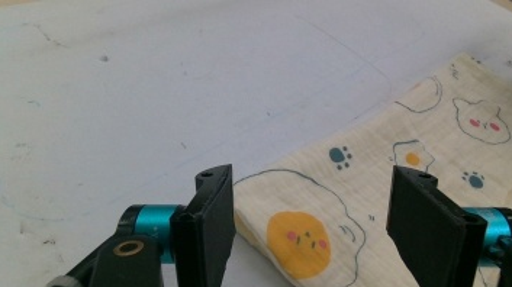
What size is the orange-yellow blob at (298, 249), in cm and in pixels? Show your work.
Real size ≈ 3.5 cm
Opposite edges: (298, 212), (298, 279)
Size in the image = 279 - 212 = 67 px
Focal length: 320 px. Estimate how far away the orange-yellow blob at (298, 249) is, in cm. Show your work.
Distance = focal length · real size / size in the image = 320 · 3.5 / 67 = 16.7 cm
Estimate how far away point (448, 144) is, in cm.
24.6
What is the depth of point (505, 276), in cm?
6.5
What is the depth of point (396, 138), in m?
0.234
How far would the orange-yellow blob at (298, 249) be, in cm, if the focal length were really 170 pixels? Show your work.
Distance = focal length · real size / size in the image = 170 · 3.5 / 67 = 8.9 cm
